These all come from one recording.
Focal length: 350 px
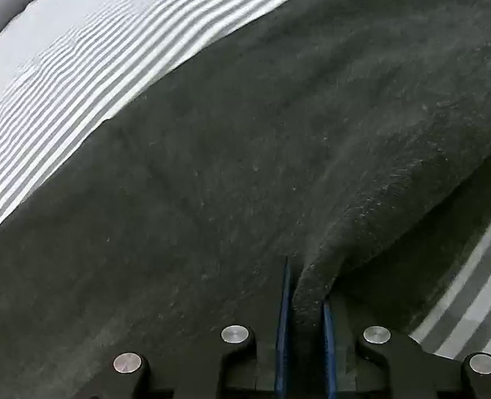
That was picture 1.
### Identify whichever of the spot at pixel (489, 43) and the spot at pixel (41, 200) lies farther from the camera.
The spot at pixel (41, 200) is deeper.

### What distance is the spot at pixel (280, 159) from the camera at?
Looks like 167 mm.

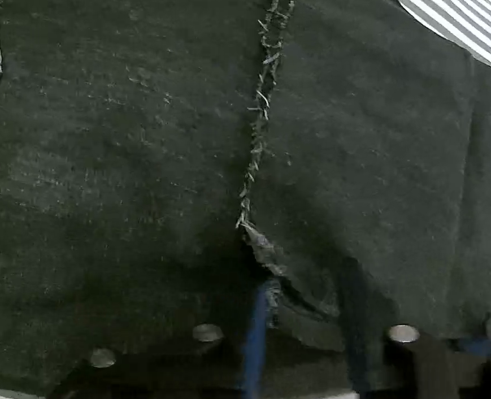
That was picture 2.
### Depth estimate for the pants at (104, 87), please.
The pants at (104, 87) sit about 102 mm away.

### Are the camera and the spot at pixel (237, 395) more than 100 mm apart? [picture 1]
no

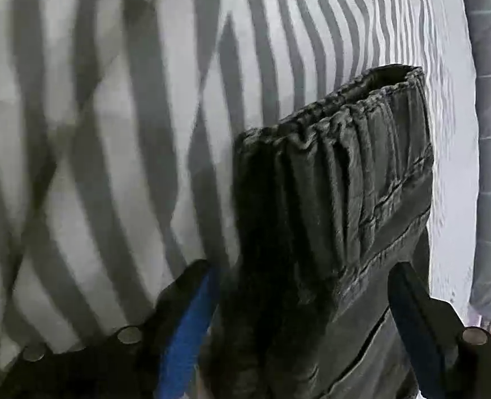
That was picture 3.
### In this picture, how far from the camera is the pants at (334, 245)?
The camera is 106 mm from the pants at (334, 245).

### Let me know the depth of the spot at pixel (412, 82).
I'd estimate 151 mm.

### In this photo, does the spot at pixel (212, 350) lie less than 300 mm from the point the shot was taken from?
yes

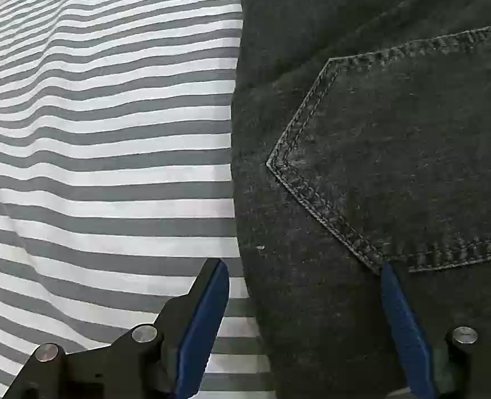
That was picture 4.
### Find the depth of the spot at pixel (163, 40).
That's 203 mm.

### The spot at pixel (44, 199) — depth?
Maybe 168 mm.

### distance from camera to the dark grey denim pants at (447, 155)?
Around 119 mm.

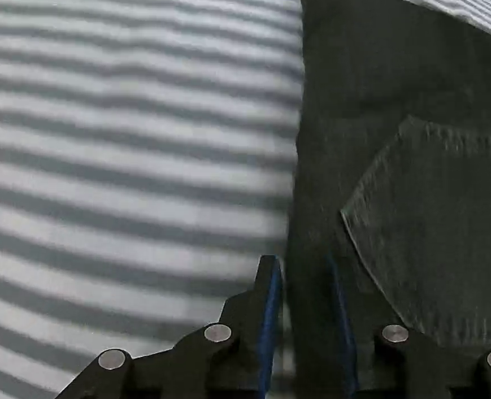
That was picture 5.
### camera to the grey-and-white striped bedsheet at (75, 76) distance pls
It's about 139 mm away.

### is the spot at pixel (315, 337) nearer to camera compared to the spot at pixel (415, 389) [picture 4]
no

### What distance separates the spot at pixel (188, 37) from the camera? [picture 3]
I'd say 85 mm.

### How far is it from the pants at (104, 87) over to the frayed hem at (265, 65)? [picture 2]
60 mm

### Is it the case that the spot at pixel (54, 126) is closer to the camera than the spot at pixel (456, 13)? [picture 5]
yes

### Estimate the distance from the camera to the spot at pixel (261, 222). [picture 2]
That's 118 mm.

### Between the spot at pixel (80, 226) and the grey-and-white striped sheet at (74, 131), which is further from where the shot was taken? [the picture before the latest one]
I'd go with the grey-and-white striped sheet at (74, 131).

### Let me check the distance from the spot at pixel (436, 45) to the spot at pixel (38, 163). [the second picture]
About 188 mm.

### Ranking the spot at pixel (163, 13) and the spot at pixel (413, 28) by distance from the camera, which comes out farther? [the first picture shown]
The spot at pixel (163, 13) sits farther back.

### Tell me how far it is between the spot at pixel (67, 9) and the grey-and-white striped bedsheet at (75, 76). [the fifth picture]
Approximately 53 mm.

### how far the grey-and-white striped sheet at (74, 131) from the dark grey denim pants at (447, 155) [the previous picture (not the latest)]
190 mm

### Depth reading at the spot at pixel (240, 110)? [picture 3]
Roughly 108 mm from the viewpoint.

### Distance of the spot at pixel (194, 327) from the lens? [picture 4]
The camera is 84 mm from the spot at pixel (194, 327).

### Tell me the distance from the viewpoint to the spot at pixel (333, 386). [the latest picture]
Looks like 104 mm.

